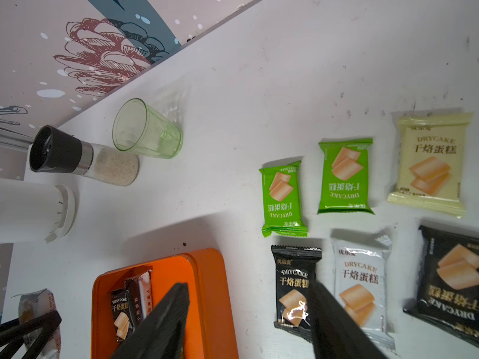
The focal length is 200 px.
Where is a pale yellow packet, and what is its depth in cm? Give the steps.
Position in the image: (431, 136)
Endpoints: (425, 208), (434, 116)
Apparent size = sqrt((434 - 425)^2 + (208 - 116)^2) = 92 px
Physical size: about 8.1 cm
Distance from the camera = focal length * physical size / apparent size = 200 * 8.1 / 92 = 17.6 cm
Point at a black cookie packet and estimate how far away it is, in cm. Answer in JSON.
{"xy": [459, 271], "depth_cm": 16.4}
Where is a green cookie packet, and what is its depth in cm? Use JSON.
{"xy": [281, 203], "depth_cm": 23.6}
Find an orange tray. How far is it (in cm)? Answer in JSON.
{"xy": [195, 268], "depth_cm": 22.2}
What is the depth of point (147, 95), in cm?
40.1
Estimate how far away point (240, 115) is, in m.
0.299
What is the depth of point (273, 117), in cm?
27.6
